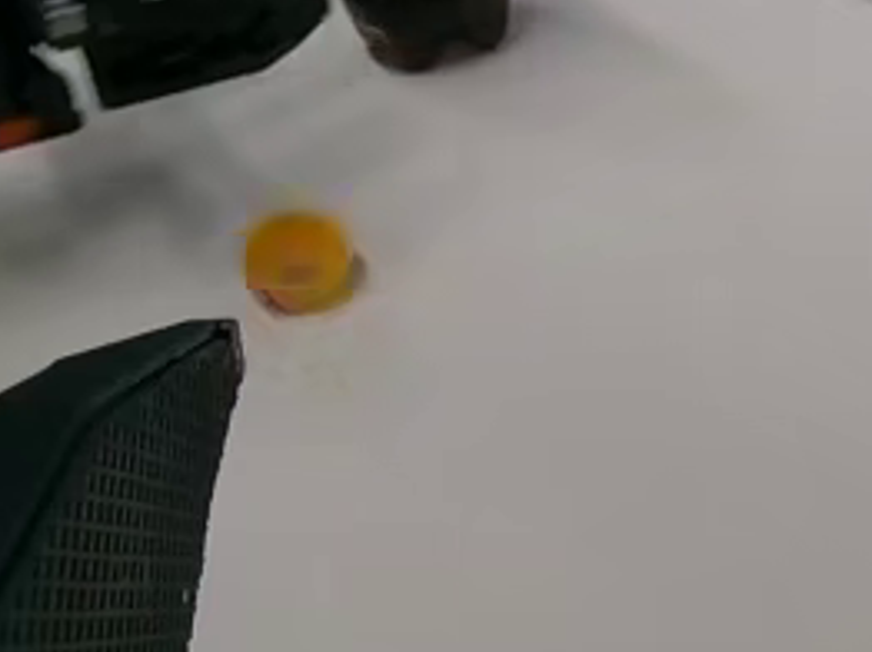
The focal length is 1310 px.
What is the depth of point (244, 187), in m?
0.396
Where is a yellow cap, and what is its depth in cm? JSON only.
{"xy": [304, 267], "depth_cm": 34.8}
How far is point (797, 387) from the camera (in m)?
0.306
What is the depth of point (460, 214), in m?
0.374
